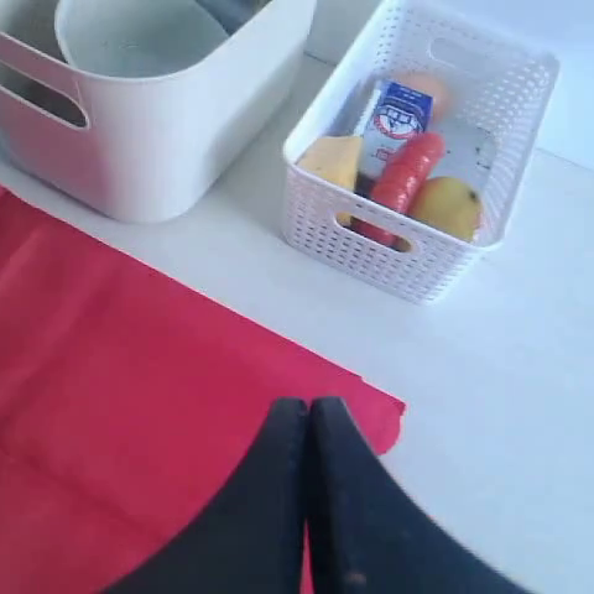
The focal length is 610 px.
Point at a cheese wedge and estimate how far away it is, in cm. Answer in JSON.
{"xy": [332, 162], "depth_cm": 39.5}
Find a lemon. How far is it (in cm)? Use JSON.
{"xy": [449, 204], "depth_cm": 41.1}
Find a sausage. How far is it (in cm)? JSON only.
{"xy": [406, 173], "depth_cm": 40.6}
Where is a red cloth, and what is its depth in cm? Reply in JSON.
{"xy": [61, 410], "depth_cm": 35.7}
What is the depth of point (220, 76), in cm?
35.4
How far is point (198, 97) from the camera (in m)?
0.345
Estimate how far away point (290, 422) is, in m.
0.103
